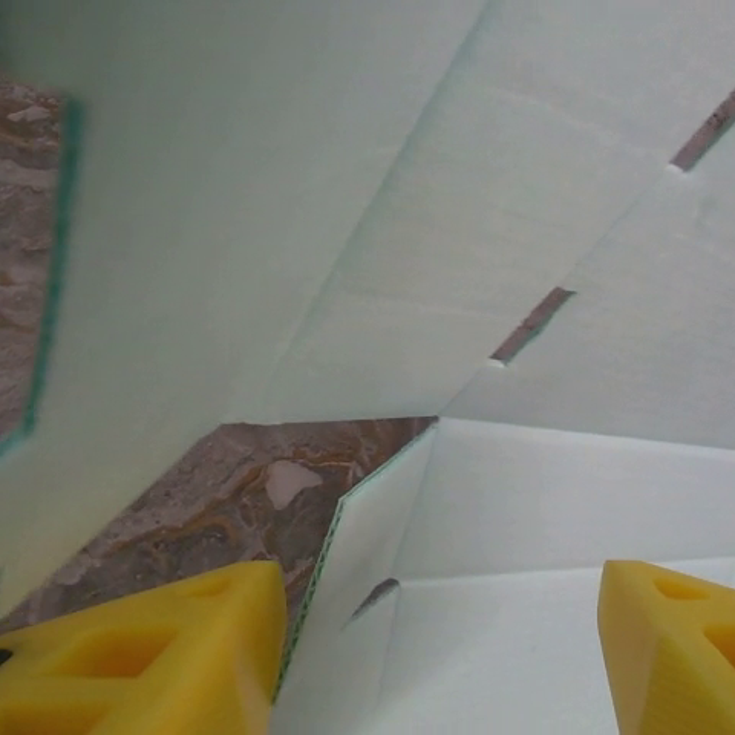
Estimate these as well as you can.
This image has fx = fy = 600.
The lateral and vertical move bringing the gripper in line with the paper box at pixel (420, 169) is 0.003 m to the left and 0.063 m up.
